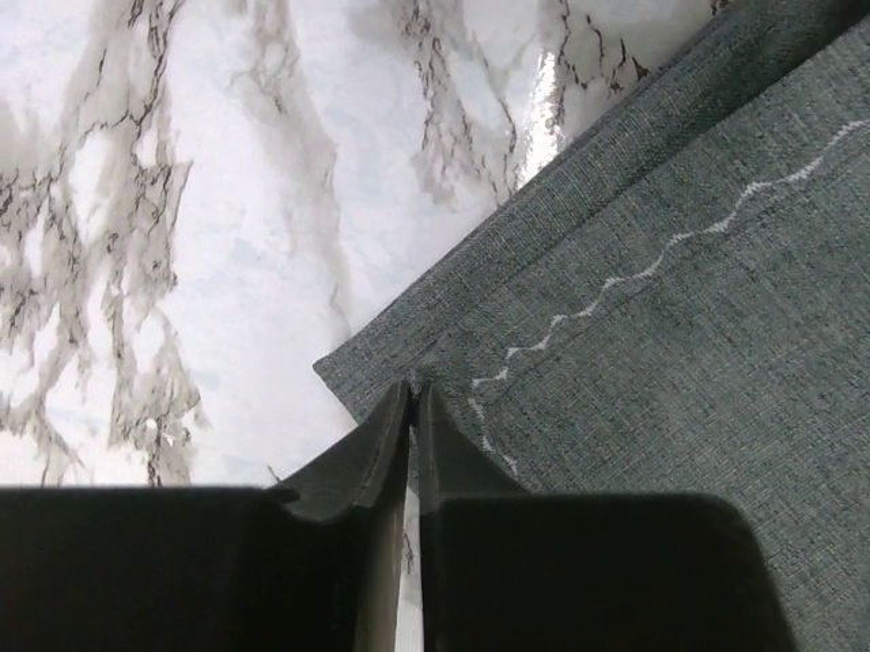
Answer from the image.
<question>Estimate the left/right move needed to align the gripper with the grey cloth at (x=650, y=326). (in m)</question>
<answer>right 0.073 metres</answer>
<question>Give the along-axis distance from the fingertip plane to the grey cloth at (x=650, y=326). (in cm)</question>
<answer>2.7 centimetres</answer>
